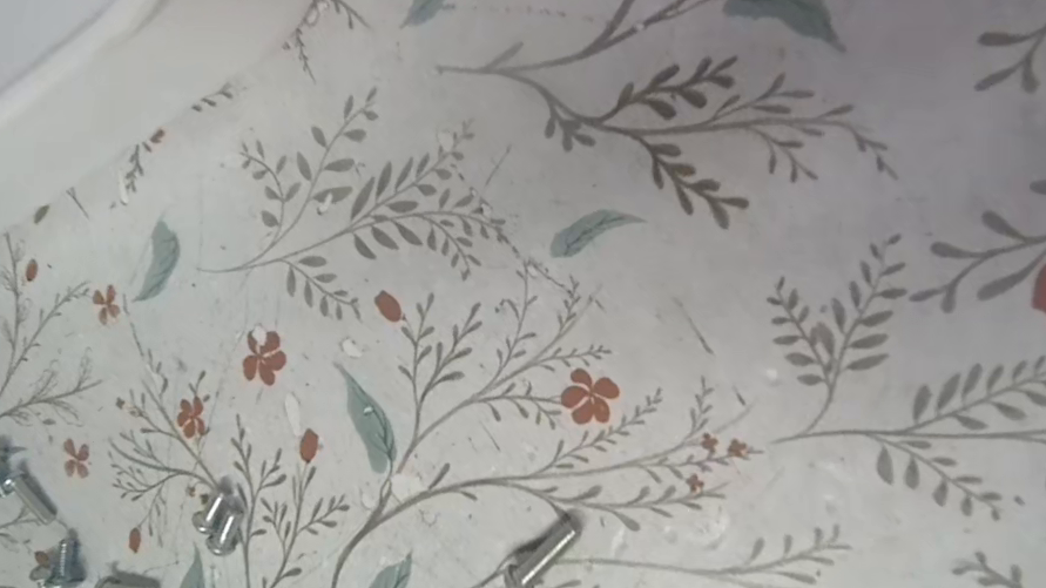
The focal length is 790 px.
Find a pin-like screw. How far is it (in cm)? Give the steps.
Position in the image: (534, 562)
Edges: (508, 585), (577, 521)
Span in the image = sqrt((577 - 508)**2 + (585 - 521)**2) = 94 px
True span ~ 2.5 cm
Depth = focal length * true span / span in the image = 790 * 2.5 / 94 = 21.0 cm
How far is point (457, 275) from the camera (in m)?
0.215
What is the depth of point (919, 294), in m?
0.170
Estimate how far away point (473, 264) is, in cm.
21.3
